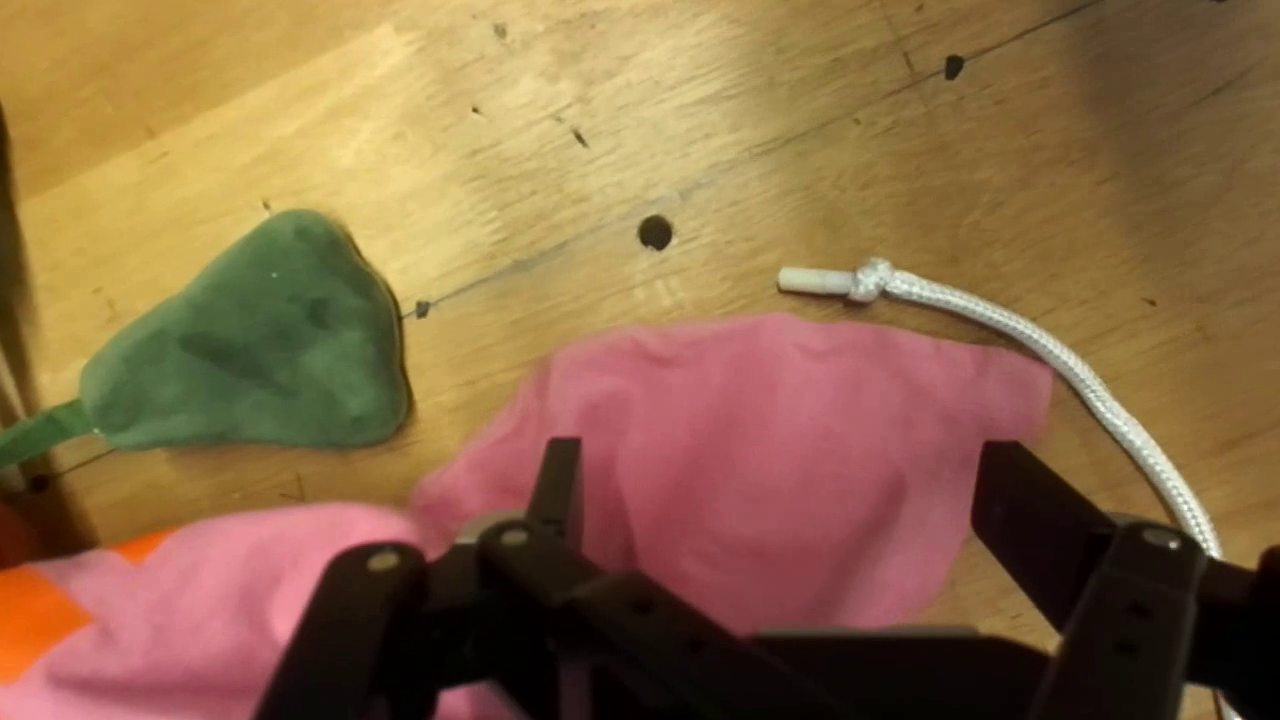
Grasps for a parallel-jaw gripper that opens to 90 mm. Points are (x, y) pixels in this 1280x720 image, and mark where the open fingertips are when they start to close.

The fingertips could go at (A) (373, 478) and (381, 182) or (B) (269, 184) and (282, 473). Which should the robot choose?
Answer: B

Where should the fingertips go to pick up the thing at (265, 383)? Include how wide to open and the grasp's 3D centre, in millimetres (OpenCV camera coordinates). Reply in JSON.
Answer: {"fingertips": [[242, 208], [299, 474]], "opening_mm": 76, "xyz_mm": [-105, -6, 206]}

